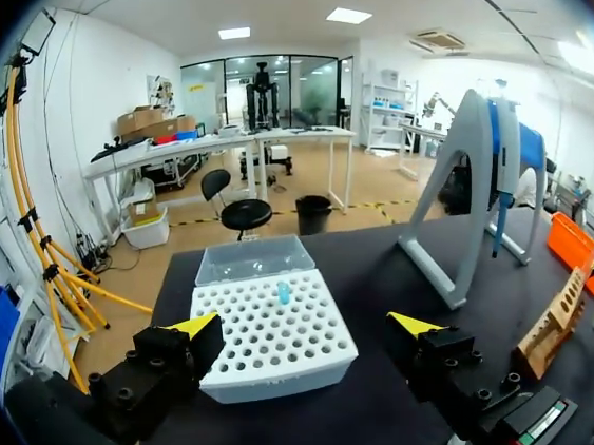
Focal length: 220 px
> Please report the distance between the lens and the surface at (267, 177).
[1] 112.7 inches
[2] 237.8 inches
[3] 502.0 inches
[1] 112.7 inches
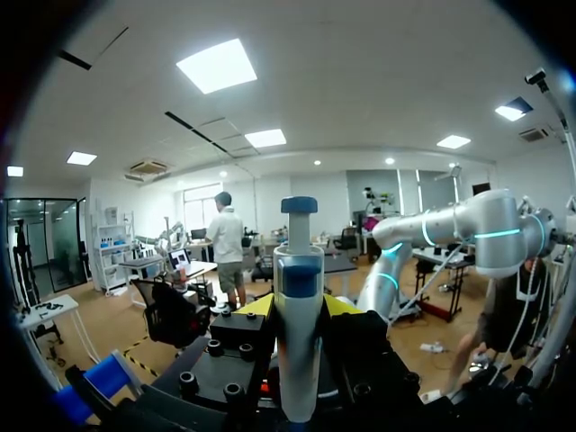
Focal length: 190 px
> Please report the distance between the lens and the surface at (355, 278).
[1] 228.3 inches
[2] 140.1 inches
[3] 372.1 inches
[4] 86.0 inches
[2] 140.1 inches
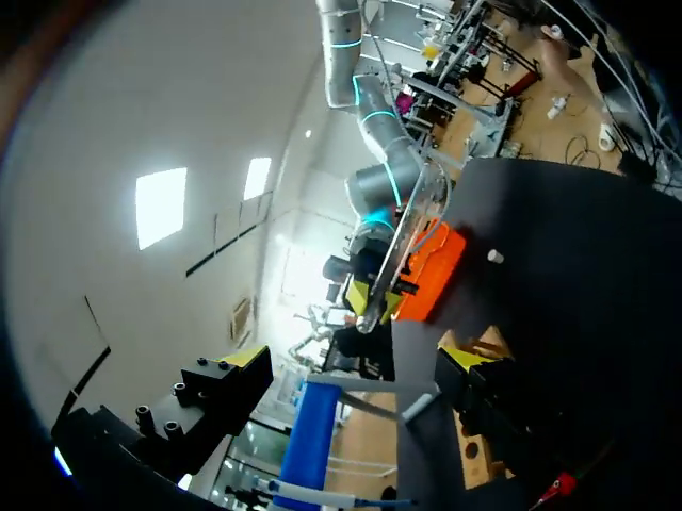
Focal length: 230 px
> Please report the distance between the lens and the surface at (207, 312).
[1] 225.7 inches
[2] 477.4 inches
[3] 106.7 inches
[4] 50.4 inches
[3] 106.7 inches
